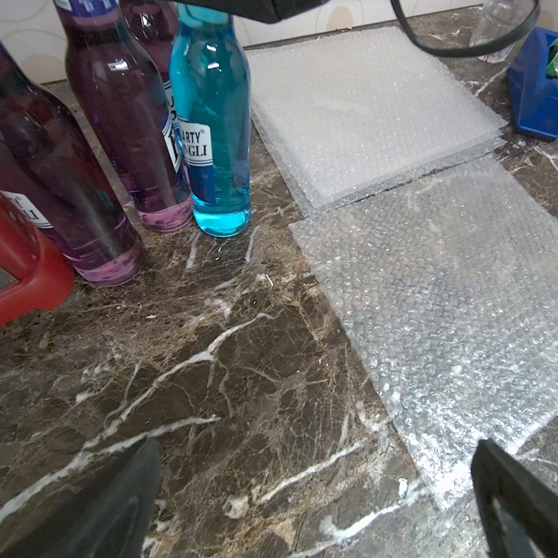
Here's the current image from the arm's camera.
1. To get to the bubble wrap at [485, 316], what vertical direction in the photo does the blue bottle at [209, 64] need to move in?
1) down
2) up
1) down
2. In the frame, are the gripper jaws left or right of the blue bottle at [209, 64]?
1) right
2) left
1) right
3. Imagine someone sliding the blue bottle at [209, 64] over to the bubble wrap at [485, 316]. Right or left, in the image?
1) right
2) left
1) right
